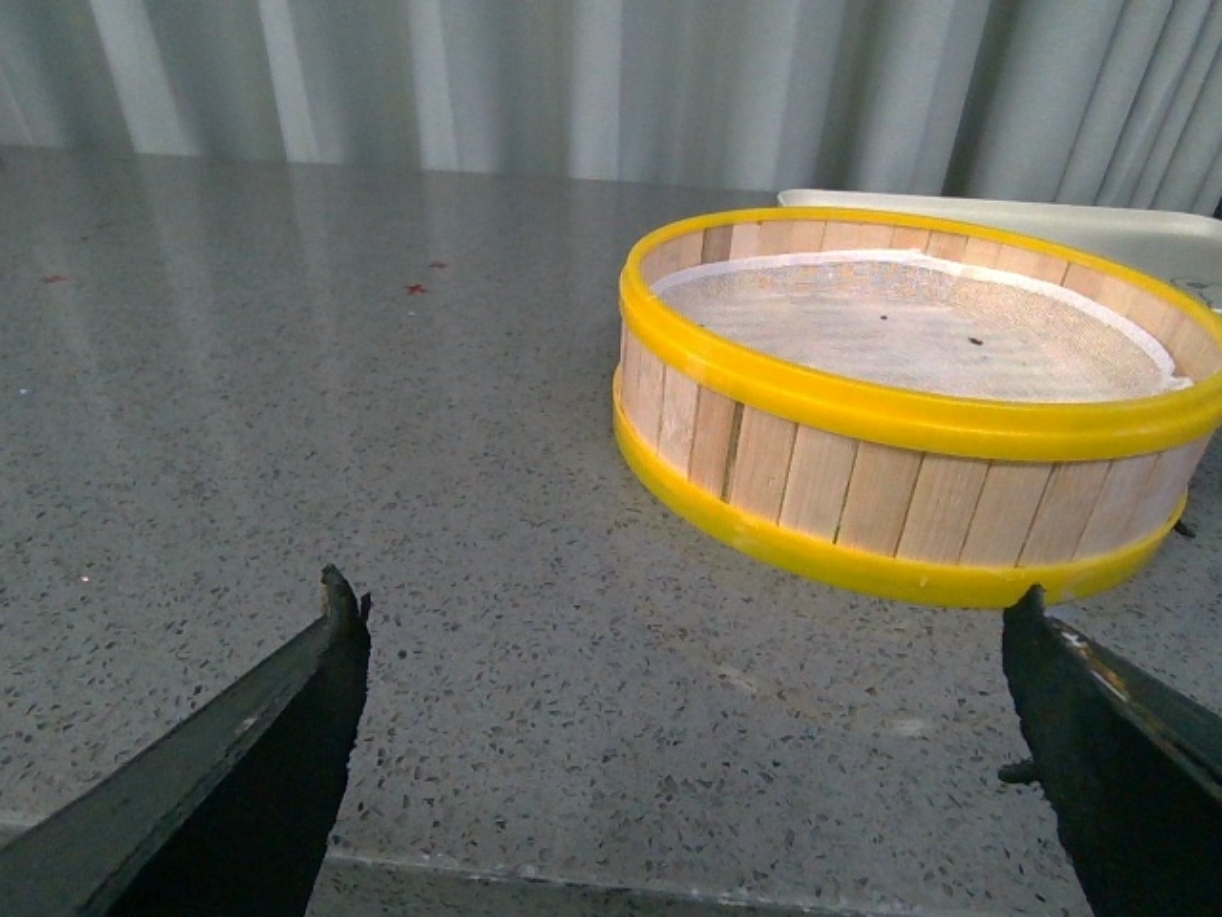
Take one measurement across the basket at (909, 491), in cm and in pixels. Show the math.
Actual size ≈ 18.1 cm
Edge pixels: (621, 359), (1201, 456)
Size in the image = sqrt((1201 - 621)^2 + (456 - 359)^2) = 588 px
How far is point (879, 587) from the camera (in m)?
0.226
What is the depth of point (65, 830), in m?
0.061
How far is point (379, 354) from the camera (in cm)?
36.7
